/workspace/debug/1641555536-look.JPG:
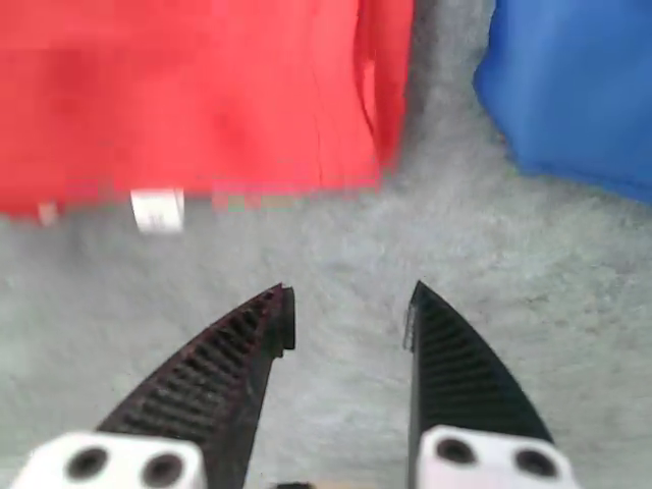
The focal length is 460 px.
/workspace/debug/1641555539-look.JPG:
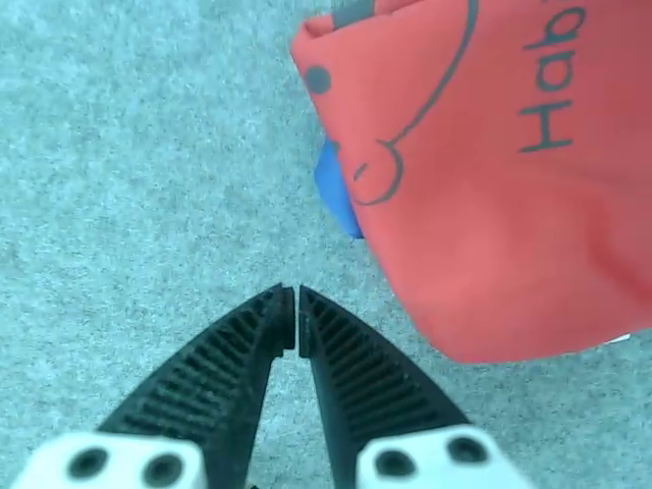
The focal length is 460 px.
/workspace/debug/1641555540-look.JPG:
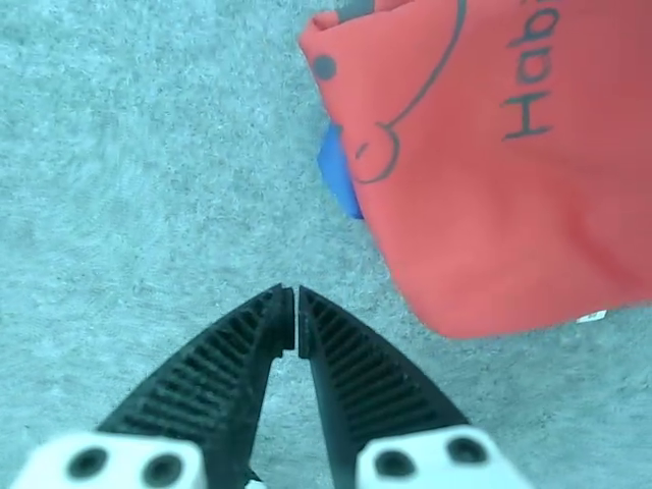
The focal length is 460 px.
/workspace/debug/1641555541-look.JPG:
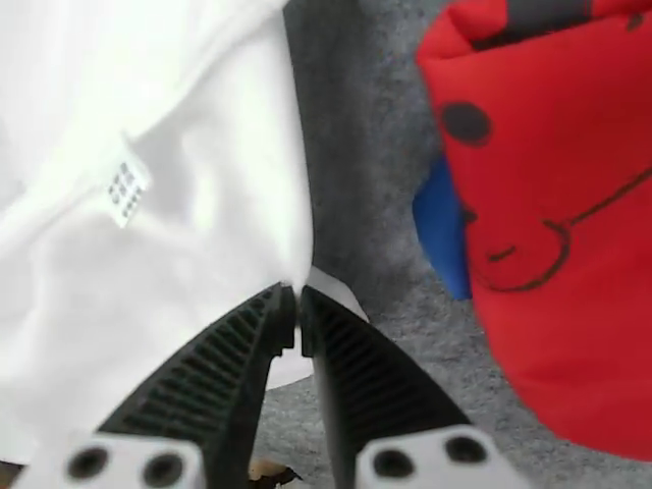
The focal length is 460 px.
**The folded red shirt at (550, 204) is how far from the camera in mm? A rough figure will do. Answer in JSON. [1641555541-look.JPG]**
{"estimate_mm": 97}

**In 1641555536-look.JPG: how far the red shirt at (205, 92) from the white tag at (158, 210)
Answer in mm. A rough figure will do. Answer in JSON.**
{"estimate_mm": 51}

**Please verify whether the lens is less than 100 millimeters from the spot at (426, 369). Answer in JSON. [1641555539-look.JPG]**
{"estimate": false}

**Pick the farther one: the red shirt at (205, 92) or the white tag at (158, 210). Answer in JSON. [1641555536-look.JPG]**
{"estimate": "white tag"}

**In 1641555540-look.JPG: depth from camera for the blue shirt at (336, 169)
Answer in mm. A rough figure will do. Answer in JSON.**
{"estimate_mm": 200}

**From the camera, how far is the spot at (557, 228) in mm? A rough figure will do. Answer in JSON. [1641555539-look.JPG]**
{"estimate_mm": 174}

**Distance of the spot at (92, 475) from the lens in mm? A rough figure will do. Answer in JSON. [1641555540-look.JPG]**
{"estimate_mm": 70}

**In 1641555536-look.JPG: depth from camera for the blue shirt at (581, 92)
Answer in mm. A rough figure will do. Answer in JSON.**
{"estimate_mm": 111}

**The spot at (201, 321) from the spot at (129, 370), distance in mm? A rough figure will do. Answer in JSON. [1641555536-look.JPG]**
{"estimate_mm": 44}

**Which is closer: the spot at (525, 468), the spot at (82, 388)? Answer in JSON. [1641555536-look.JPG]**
{"estimate": "spot at (525, 468)"}

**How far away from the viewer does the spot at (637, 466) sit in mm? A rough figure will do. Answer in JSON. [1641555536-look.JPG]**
{"estimate_mm": 211}

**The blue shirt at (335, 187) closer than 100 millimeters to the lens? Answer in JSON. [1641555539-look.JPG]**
{"estimate": false}

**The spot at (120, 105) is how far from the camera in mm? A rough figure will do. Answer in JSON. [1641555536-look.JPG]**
{"estimate_mm": 143}

